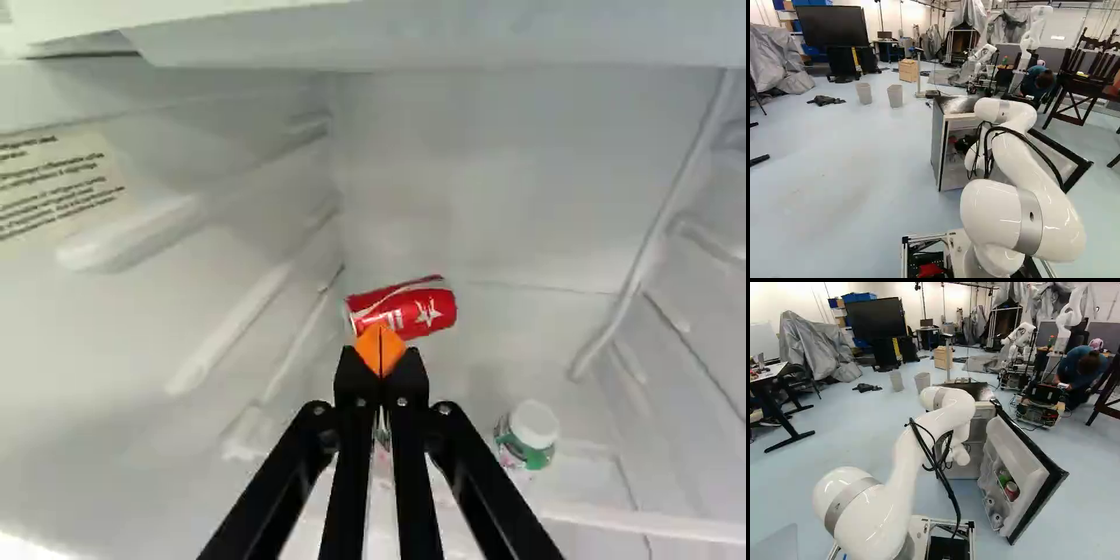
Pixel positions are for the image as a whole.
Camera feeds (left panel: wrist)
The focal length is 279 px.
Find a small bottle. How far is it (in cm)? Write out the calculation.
Position in the image: (534, 432)
Opposite edges: (522, 467), (529, 398)
Size in the image = √((529 − 522)² + (467 − 398)²) = 69 px
Actual size ≈ 6.1 cm
Distance = focal length × actual size ÷ size in the image = 279 × 6.1 ÷ 69 = 24.7 cm
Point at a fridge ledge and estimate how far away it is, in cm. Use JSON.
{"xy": [466, 35], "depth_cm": 7.1}
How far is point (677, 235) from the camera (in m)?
0.29
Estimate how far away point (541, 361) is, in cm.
43.4
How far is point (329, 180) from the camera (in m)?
0.33
